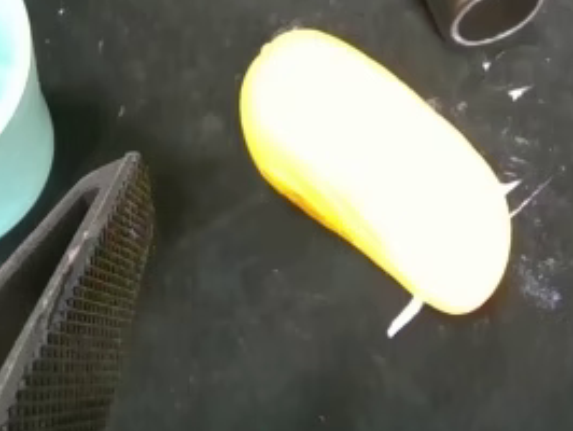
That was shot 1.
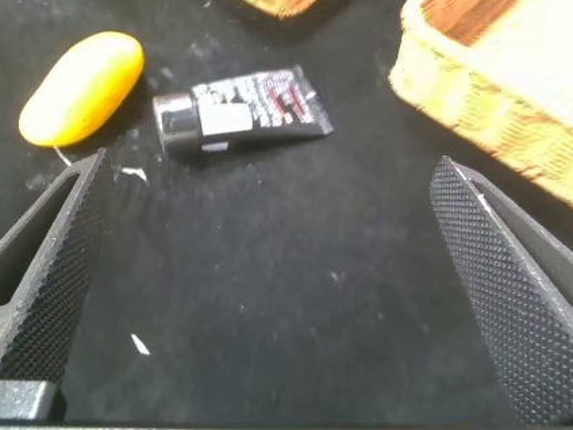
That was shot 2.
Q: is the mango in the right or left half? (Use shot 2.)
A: Left
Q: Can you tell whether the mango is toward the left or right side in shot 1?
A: Right
